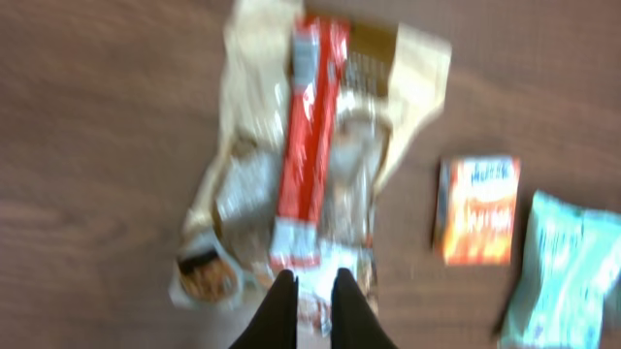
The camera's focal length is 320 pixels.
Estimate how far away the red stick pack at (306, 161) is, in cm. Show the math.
Actual span ≈ 15.5 cm
Edges: (295, 266), (323, 19)
Span in the image = √((323 − 295)² + (266 − 19)²) = 249 px
Depth = focal length × actual span / span in the image = 320 × 15.5 / 249 = 19.9 cm
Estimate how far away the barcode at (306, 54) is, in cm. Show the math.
Actual span ≈ 3.2 cm
Edges: (306, 35), (306, 87)
Span in the image = 87 − 35 = 52 px
Depth = focal length × actual span / span in the image = 320 × 3.2 / 52 = 19.7 cm
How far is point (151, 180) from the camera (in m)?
0.228
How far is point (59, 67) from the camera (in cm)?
21.3
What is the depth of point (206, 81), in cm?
22.2
